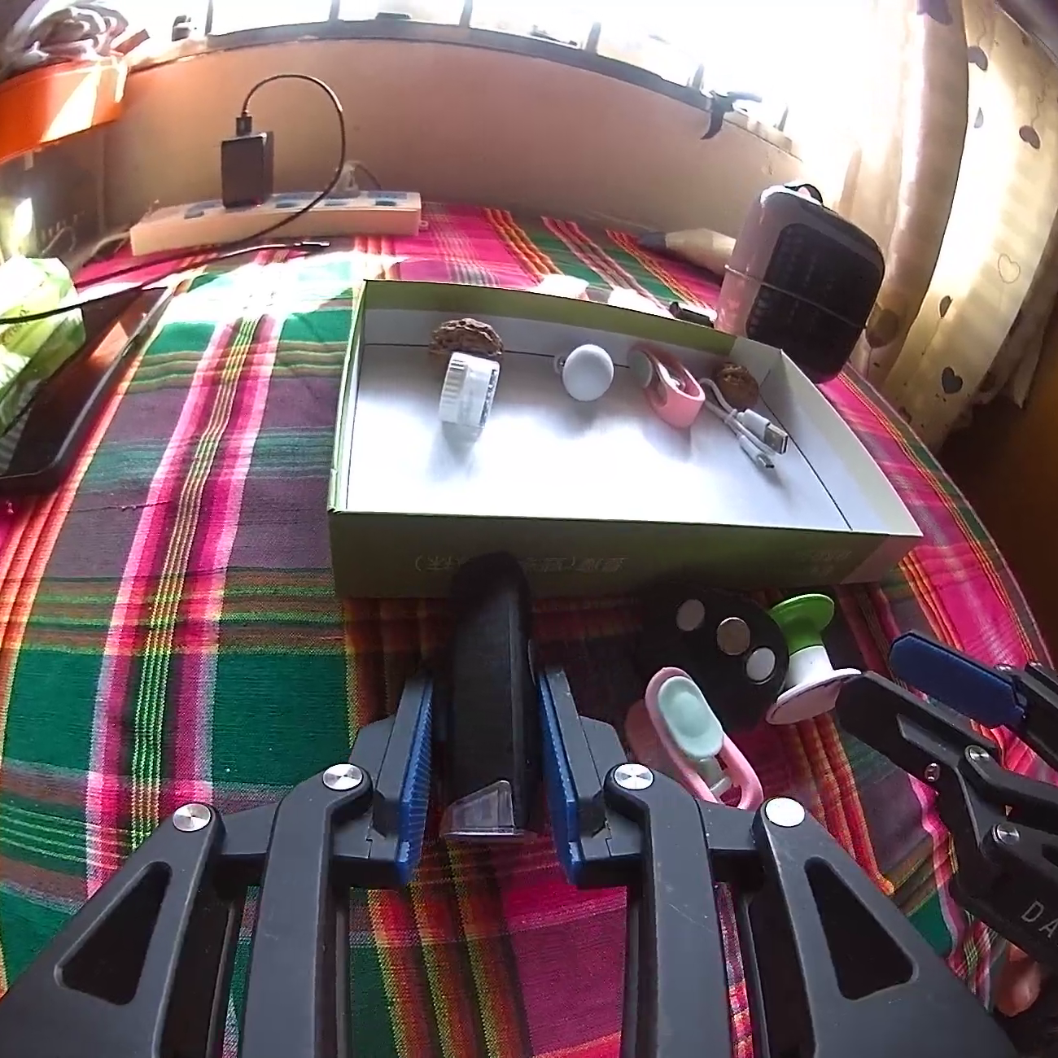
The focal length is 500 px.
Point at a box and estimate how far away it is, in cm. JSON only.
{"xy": [598, 562], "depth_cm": 13.8}
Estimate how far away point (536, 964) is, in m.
0.088
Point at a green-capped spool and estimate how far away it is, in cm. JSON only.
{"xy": [806, 652], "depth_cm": 13.0}
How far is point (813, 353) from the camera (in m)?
0.281
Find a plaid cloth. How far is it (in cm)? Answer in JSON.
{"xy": [159, 652], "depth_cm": 11.9}
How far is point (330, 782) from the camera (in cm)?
7.6
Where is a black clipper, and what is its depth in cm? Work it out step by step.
Pixel: (488, 676)
Opposite edges: (436, 698), (537, 693)
Size in the image = sqrt((537 - 436)^2 + (698 - 693)^2) = 101 px
Actual size ≈ 2.3 cm
Depth = focal length * actual size / size in the image = 500 * 2.3 / 101 = 11.4 cm
